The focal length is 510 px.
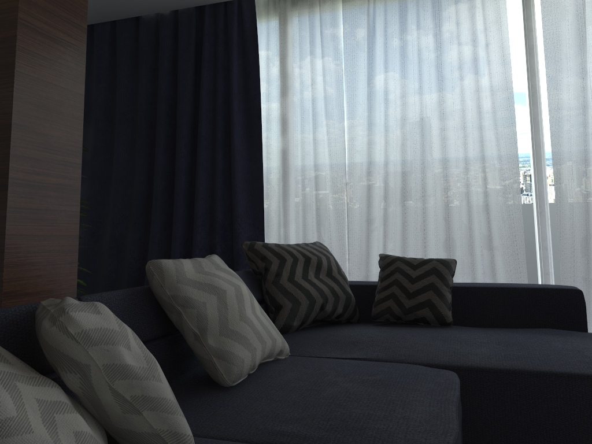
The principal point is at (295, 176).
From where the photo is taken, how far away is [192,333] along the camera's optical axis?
1550 millimetres

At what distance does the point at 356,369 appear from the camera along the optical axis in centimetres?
171

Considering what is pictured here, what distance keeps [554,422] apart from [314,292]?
3.70ft

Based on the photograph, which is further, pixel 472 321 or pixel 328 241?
pixel 328 241

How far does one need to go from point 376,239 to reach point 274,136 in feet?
3.46

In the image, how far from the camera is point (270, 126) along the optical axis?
12.4ft

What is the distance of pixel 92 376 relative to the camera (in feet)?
3.03

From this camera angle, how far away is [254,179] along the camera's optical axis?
3708 millimetres

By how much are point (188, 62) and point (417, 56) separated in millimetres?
1718

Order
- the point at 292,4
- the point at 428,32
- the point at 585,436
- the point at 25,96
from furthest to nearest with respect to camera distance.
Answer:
the point at 292,4, the point at 428,32, the point at 25,96, the point at 585,436

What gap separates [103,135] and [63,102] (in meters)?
1.56

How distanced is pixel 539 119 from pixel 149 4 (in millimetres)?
2927

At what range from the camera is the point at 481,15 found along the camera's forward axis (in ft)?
11.1

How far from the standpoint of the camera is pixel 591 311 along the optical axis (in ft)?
9.65

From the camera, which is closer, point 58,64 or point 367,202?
point 58,64

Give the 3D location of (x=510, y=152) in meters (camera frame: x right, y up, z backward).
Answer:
(1.36, 0.15, -3.24)

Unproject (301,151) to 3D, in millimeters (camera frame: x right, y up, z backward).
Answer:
(39, 181, -3665)

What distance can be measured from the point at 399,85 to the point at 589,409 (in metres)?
2.31

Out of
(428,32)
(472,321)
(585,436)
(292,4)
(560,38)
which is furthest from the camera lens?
(292,4)

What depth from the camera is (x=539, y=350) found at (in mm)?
1932

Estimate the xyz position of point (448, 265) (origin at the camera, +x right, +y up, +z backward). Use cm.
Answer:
(79, -46, -263)

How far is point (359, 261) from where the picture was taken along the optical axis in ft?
11.4

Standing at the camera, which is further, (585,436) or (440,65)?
(440,65)
